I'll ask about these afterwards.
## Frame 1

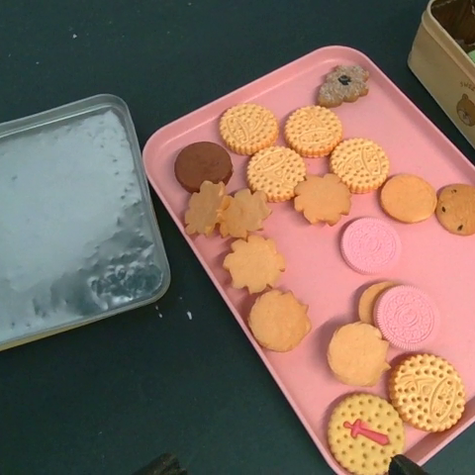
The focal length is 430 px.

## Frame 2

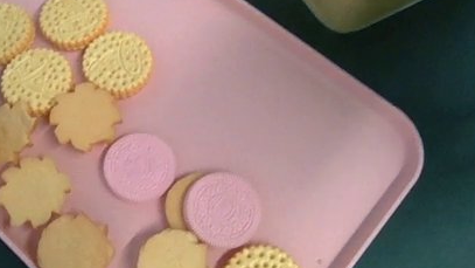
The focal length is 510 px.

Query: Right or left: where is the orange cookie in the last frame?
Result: left
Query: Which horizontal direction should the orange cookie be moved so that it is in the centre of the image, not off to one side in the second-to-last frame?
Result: left
